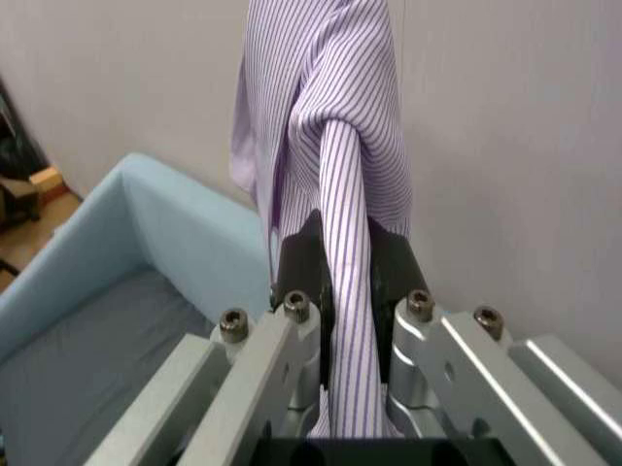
Which one is more distant from the lens: the spot at column 106, row 284 or the spot at column 422, row 226?
spot at column 106, row 284
From the camera's point of view, is the spot at column 466, row 279 more than 40 inches away?
No.
What's the as-the-crow-flies distance from the spot at column 600, row 45 to the spot at column 106, row 284, in inches? Just the number.
64.2
Give me the depth of the spot at column 600, row 45. [inches] Just the number.
14.0
